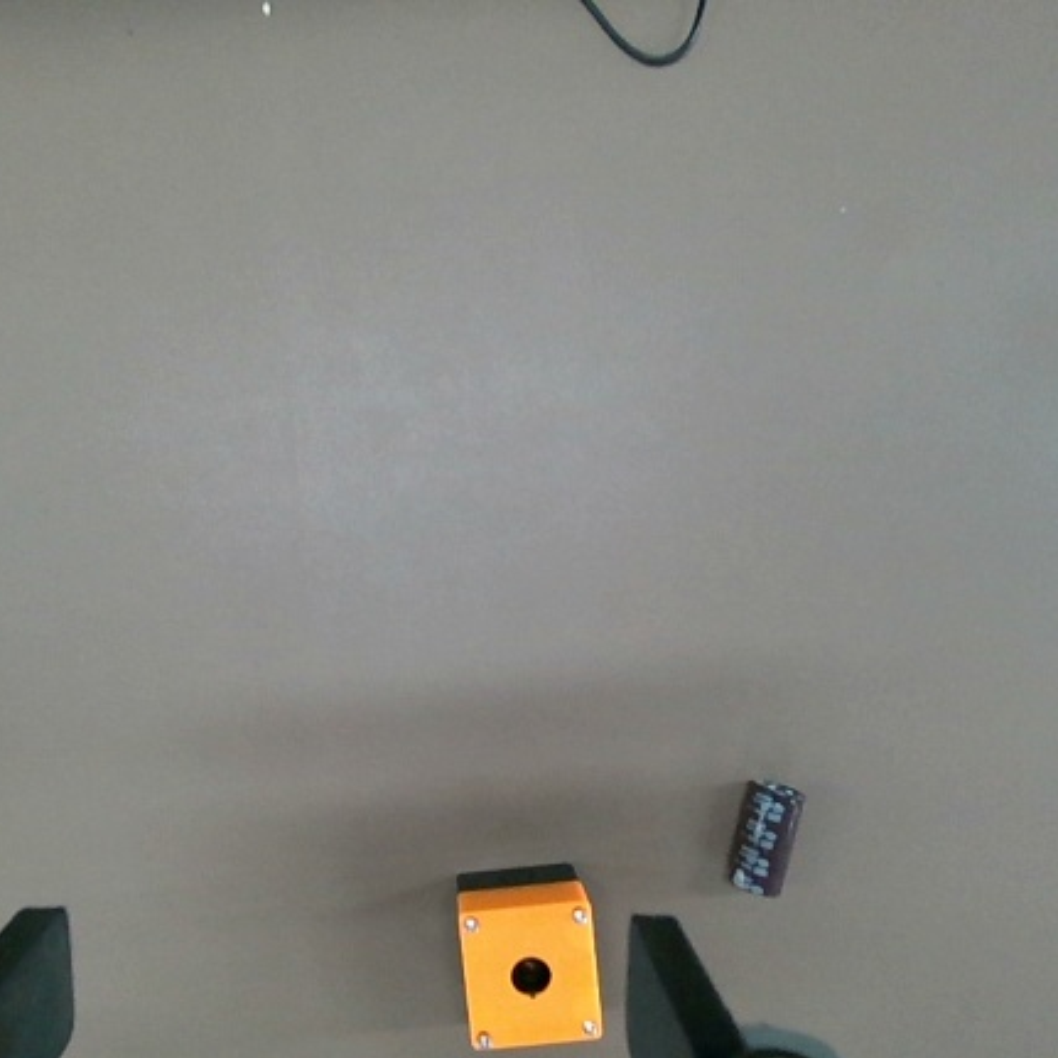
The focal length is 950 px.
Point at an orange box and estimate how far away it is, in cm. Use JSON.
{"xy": [526, 919], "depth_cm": 51.4}
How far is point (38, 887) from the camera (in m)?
0.579
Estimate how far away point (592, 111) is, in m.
0.546
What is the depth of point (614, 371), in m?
0.555
